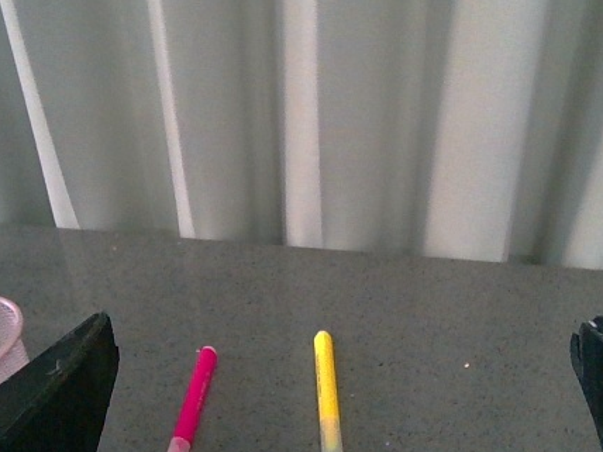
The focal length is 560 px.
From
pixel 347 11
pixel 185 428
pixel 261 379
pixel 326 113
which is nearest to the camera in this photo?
pixel 185 428

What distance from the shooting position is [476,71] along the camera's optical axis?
0.535 meters

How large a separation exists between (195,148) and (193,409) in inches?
11.49

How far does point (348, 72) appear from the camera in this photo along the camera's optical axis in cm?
55.3

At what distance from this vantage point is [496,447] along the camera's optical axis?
424mm

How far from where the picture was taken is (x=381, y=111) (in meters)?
0.590

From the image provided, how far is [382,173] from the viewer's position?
0.634 m

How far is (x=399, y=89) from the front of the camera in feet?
1.916

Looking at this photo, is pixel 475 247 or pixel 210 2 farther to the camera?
pixel 475 247

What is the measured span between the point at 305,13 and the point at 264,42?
0.261 feet

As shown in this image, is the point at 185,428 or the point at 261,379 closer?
the point at 185,428

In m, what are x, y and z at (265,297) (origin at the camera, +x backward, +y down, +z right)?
(-0.582, 0.074, -0.037)

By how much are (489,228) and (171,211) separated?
0.383 m

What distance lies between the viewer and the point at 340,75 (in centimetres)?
55.1

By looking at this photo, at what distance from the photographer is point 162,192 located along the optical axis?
70.4 cm

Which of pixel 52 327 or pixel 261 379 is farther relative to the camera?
pixel 52 327

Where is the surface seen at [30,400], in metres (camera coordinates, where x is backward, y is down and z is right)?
(-0.075, 0.024, -0.037)

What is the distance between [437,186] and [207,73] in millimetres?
275

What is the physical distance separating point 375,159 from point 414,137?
1.95 inches

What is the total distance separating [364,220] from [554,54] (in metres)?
0.264

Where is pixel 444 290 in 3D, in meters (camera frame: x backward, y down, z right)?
(-0.590, 0.067, 0.149)

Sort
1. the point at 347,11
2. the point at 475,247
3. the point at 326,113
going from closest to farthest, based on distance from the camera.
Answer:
the point at 347,11
the point at 326,113
the point at 475,247

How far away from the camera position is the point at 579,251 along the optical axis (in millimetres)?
637
